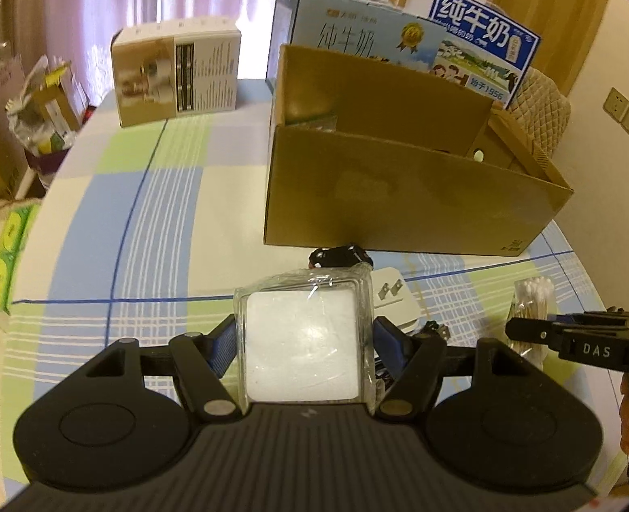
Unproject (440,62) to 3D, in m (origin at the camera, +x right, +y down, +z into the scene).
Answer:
(0.248, -0.373, 0.462)

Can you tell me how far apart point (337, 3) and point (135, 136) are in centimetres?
33.3

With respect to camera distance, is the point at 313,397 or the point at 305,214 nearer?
the point at 313,397

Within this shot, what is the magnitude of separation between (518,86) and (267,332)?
63.9 centimetres

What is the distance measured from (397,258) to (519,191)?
0.469 ft

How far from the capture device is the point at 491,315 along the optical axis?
0.280 metres

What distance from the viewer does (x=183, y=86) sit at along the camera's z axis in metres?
0.339

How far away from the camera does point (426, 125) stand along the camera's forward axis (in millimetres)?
400

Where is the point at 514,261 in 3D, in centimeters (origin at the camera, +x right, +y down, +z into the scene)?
(26.5, 0.9, 33.7)

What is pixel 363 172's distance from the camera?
212 mm

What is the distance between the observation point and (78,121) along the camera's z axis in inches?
24.66

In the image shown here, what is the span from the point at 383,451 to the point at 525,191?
0.935 ft

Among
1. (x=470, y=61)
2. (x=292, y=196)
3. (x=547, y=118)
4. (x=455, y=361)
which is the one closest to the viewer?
(x=455, y=361)

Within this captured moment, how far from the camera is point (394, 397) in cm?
6.5

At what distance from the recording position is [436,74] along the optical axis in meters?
0.483

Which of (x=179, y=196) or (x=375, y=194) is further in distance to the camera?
(x=179, y=196)

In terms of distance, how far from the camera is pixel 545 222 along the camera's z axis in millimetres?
281

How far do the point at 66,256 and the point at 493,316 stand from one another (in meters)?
0.442

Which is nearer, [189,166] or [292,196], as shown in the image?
[292,196]

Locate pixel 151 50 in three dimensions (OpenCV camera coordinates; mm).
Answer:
(-206, -258, 274)

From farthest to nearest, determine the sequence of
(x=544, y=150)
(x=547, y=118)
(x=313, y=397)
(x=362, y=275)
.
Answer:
(x=544, y=150) → (x=547, y=118) → (x=362, y=275) → (x=313, y=397)

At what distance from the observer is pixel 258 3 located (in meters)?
0.920

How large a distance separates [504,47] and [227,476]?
26.17 inches
